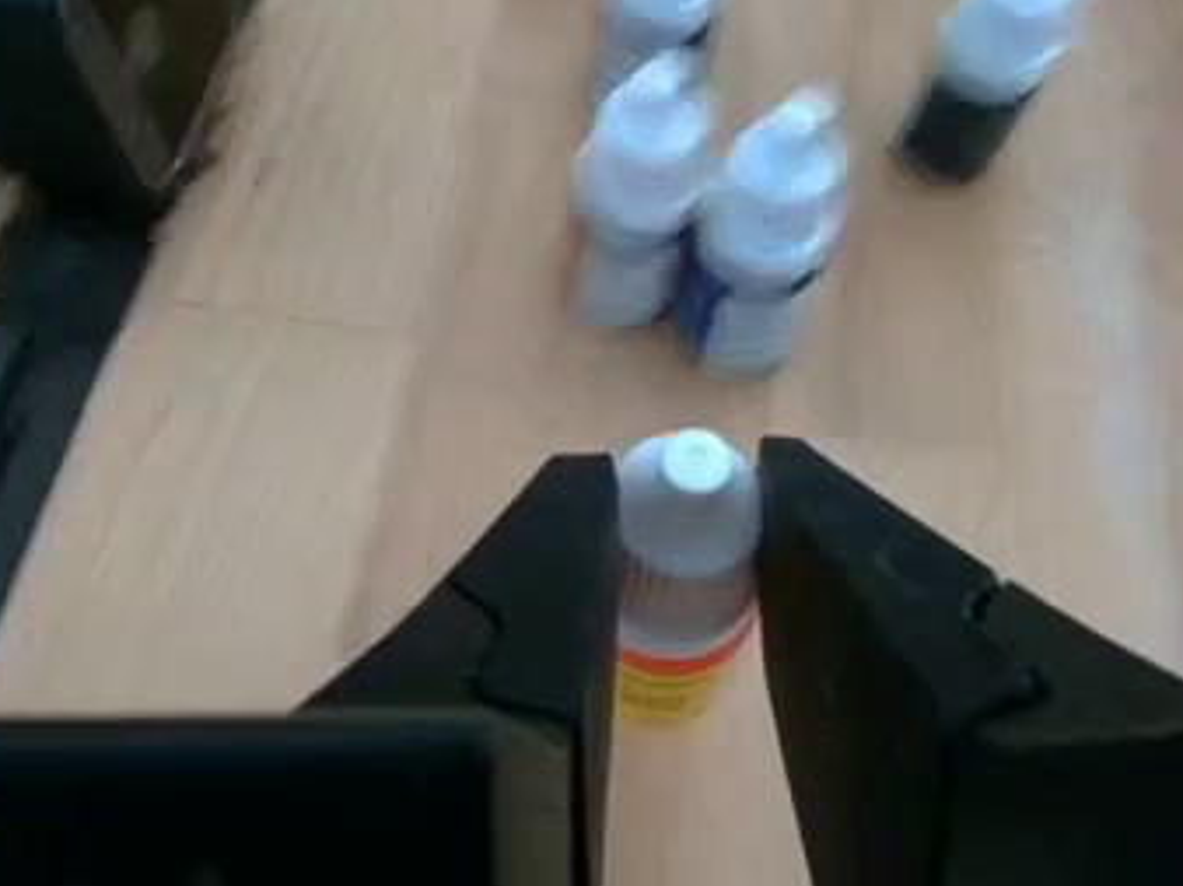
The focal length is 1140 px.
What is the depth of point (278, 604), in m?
0.153
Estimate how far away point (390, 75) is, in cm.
20.5
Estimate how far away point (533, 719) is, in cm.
5.9
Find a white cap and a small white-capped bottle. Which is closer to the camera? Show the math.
White cap: at (1006, 33), depth ≈ 17.2 cm
Small white-capped bottle: at (642, 162), depth ≈ 14.9 cm
Comparison: 14.9 < 17.2
Answer: small white-capped bottle
